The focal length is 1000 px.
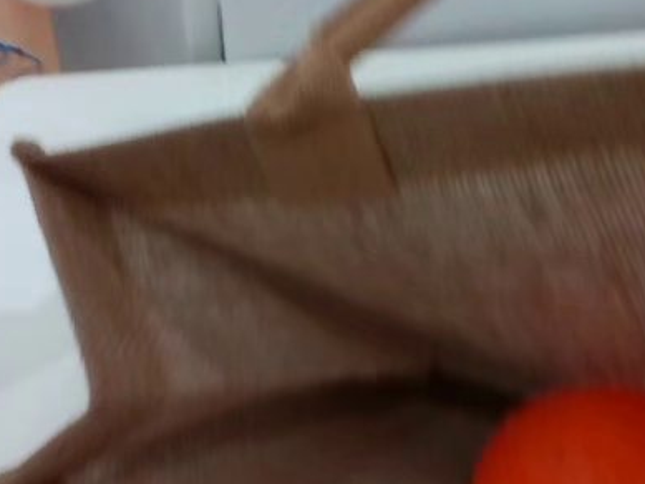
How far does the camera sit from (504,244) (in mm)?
308

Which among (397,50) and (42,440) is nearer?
(42,440)

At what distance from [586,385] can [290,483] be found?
4.44 inches

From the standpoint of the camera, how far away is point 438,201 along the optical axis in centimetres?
30.8

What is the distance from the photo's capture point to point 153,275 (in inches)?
14.08

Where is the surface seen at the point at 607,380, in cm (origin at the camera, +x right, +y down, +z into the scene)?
(9.3, 4.5, 33.3)

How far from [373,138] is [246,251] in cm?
7.9

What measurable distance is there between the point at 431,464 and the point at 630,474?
11.2 cm

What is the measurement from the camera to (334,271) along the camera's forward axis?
1.156 feet

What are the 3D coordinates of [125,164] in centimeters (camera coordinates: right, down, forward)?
(-6.7, -2.6, 34.0)

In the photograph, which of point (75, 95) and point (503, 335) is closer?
point (503, 335)

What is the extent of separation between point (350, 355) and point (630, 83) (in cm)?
16.9

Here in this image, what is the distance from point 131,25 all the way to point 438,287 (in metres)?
0.666

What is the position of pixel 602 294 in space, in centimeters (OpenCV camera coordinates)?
(8.4, 1.6, 30.7)

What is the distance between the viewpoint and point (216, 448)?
1.225ft

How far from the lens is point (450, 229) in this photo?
31.3cm

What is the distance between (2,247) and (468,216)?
36.3cm

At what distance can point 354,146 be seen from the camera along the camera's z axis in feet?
1.000

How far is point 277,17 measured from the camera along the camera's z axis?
83.8 centimetres

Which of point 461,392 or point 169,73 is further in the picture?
point 169,73

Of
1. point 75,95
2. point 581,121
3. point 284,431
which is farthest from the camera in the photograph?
point 75,95

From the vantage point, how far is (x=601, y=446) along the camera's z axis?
0.303 metres

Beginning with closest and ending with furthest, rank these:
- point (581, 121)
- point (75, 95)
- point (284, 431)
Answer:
point (581, 121) < point (284, 431) < point (75, 95)
